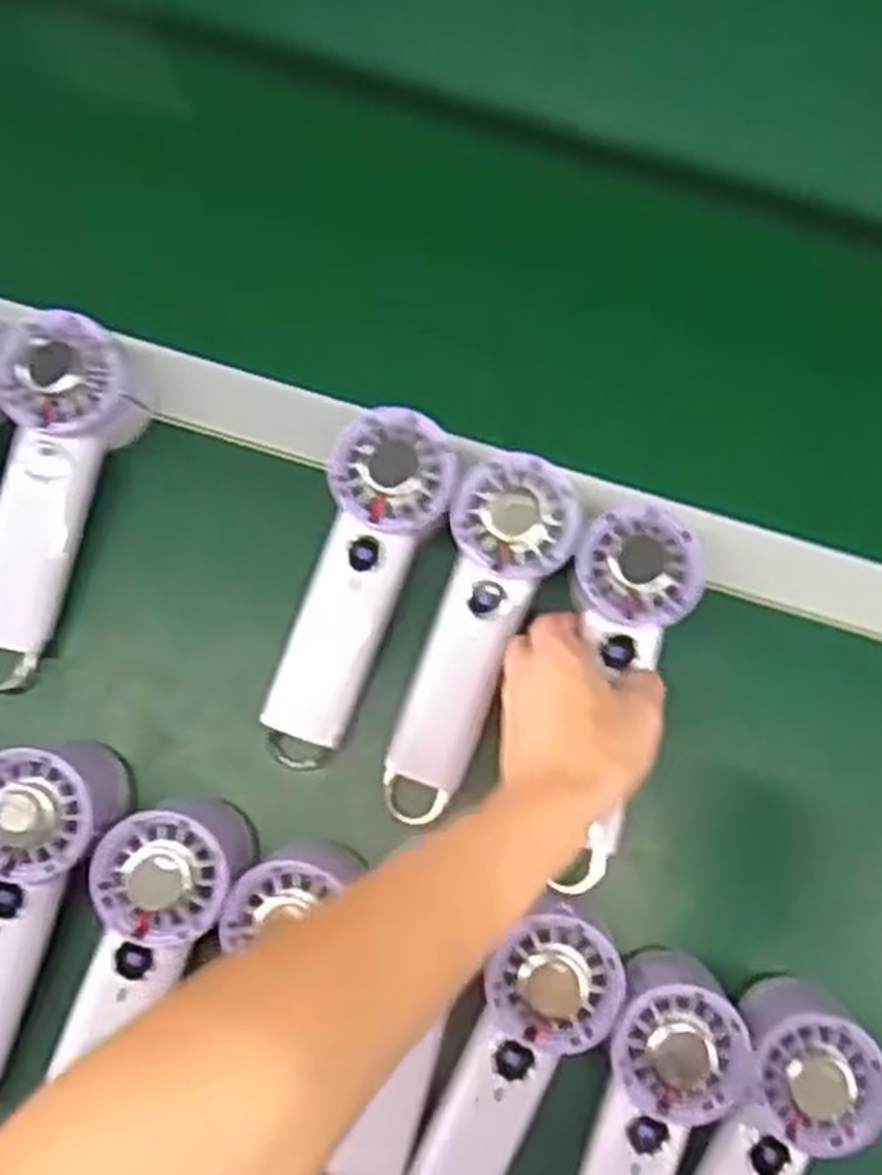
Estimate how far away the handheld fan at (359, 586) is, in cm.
56.5
